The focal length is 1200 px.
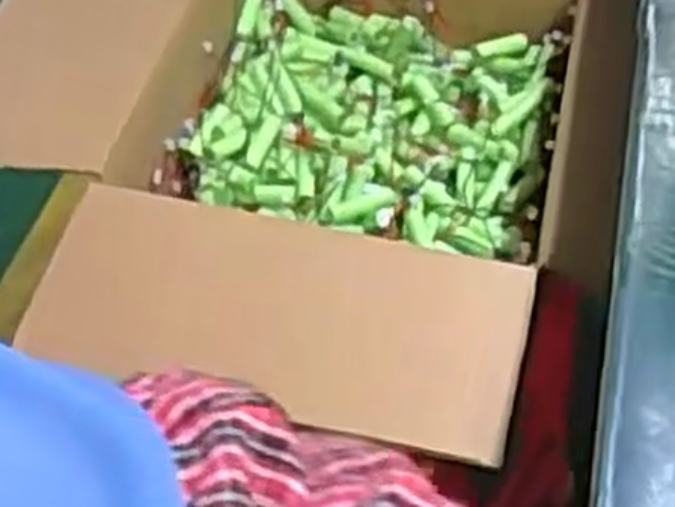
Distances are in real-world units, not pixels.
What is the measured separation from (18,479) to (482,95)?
0.690m

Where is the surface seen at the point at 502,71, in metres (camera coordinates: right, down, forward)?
(0.125, -0.138, 0.905)

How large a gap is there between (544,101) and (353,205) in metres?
0.170

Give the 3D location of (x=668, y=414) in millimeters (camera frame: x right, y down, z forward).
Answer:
(130, 63, 463)

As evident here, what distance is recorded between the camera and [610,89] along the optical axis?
80.6 cm

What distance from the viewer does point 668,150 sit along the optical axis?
22.04 inches

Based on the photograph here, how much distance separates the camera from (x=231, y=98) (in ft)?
2.918

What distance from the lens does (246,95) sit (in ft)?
2.940

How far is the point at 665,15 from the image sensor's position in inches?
24.87

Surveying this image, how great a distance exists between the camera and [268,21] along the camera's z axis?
0.968 meters

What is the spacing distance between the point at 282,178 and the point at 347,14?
7.09 inches

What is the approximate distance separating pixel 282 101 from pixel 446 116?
4.85 inches

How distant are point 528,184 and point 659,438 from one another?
0.439 metres

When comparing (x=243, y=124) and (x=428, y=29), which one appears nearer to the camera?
(x=243, y=124)

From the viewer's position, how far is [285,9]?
97.7 cm

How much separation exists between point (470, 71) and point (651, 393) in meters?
0.486

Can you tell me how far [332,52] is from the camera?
964mm

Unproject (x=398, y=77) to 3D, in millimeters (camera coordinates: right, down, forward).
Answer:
(48, -137, 945)

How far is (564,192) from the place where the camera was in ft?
2.427
